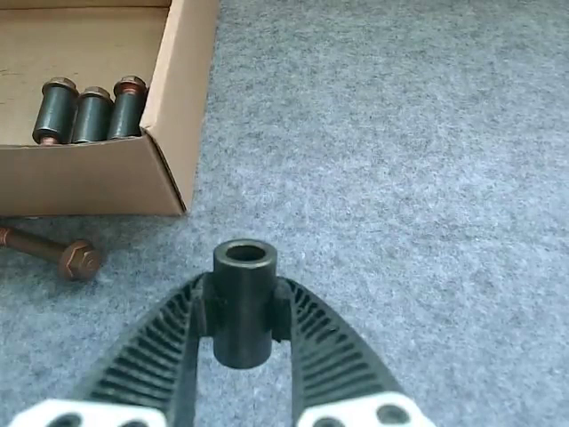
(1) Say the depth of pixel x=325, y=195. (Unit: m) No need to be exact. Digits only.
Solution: 0.21
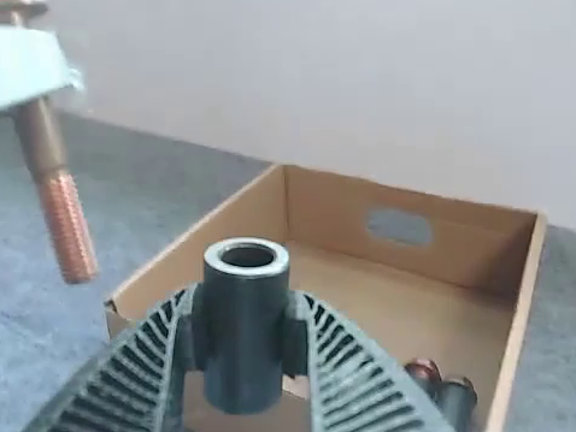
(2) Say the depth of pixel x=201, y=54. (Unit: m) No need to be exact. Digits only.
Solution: 0.54
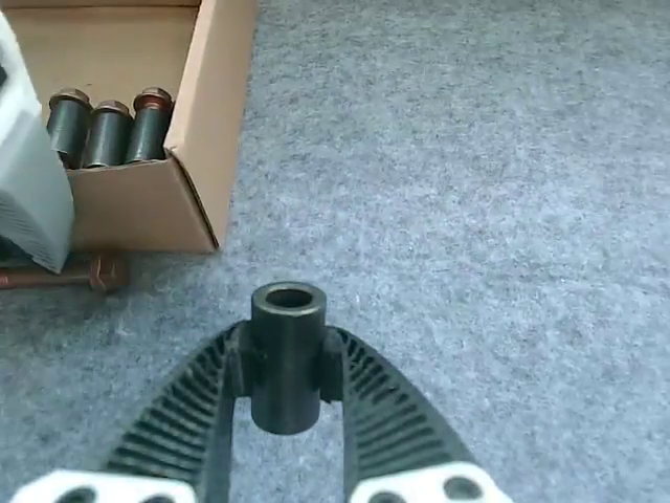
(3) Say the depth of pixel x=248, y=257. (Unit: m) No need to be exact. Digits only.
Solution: 0.21
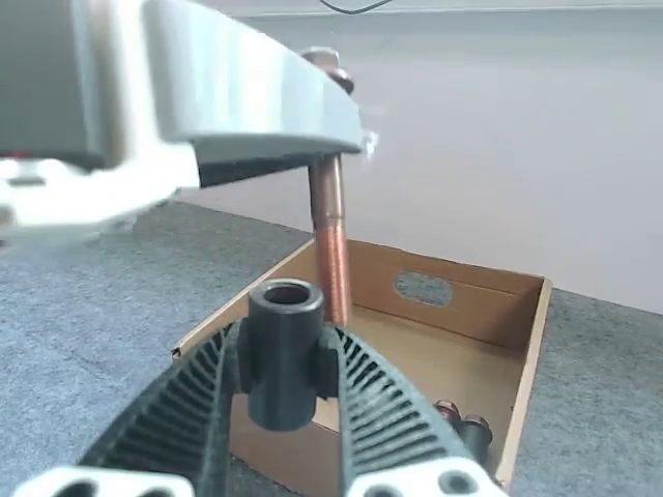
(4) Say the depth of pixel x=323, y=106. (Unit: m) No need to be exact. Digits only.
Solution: 0.10
